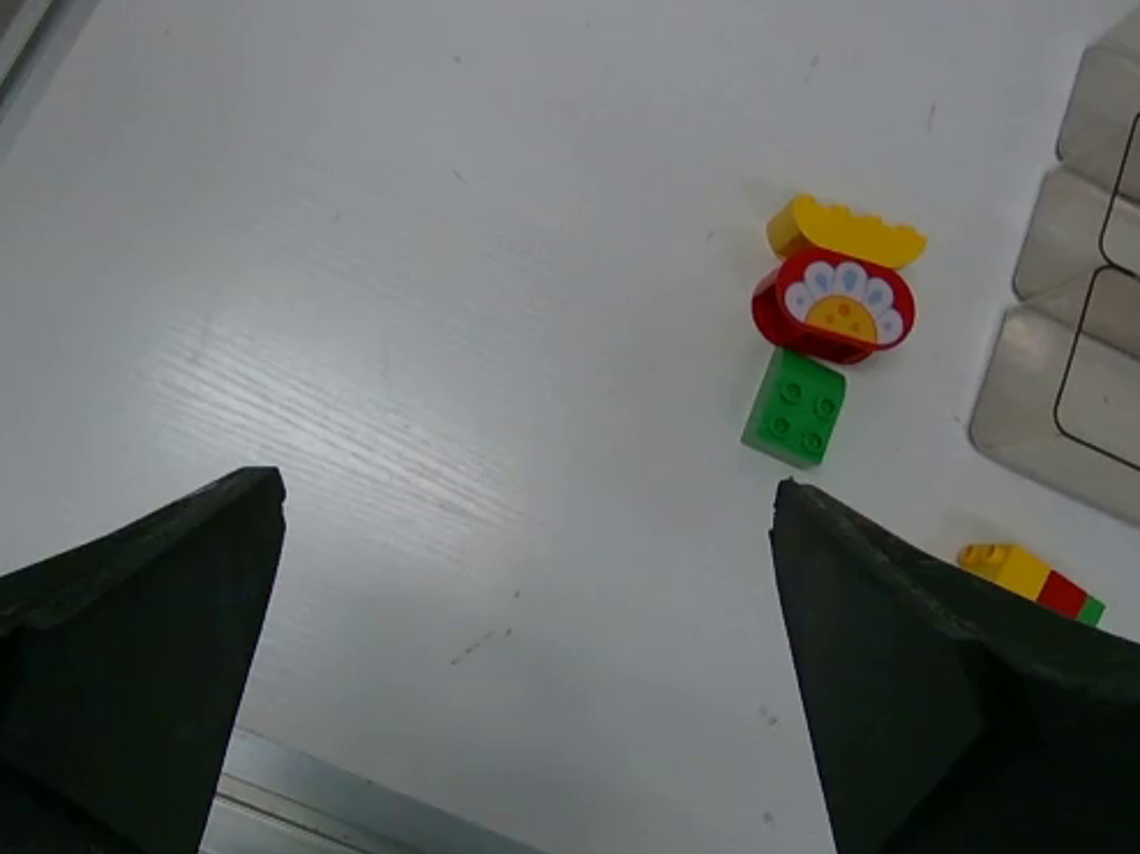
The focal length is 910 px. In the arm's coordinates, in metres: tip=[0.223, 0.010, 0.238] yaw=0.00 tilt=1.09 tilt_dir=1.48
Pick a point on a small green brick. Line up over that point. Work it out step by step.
Small green brick: pixel (801, 393)
Spot straight below the gripper: (453, 547)
Offset right in the image: about 0.143 m
Offset up in the image: about 0.065 m
Image right, in the arm's axes = (cos(yaw), sin(yaw)) = (cos(0.00), sin(0.00)) = (1.000, 0.000)
Image up, in the arm's axes = (-sin(yaw), cos(yaw)) = (0.000, 1.000)
Move = offset right * image right + offset up * image up = 0.143 * (1.000, 0.000) + 0.065 * (0.000, 1.000) = (0.143, 0.065) m
New position = tip + move = (0.223, 0.010) + (0.143, 0.065) = (0.366, 0.075) m
Length of the move = sqrt(0.143^2 + 0.065^2) = 0.157 m
Lined up already (within 0.02 m)? 0.157 >= 0.02, so no
